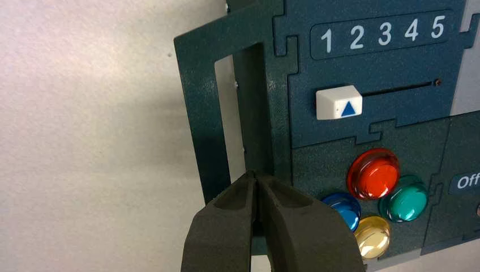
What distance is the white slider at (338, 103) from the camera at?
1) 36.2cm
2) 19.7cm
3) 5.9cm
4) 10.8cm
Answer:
4)
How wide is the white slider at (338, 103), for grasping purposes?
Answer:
2.0cm.
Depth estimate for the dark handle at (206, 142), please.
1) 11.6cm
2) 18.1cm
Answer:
1)
